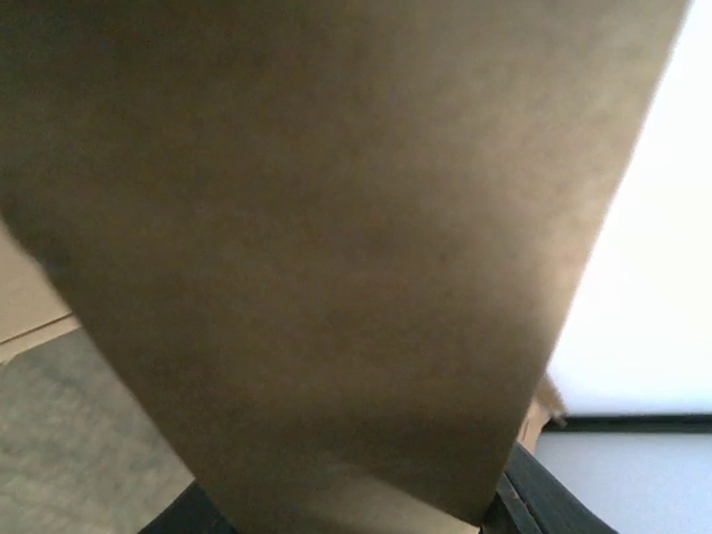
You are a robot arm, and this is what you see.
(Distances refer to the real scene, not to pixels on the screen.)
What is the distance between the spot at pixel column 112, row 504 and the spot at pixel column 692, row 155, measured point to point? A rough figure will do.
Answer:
I'd say 0.52 m.
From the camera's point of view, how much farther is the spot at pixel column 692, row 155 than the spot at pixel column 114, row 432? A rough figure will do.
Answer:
About 0.14 m.
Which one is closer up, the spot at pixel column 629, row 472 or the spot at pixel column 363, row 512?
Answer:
I'd say the spot at pixel column 363, row 512.
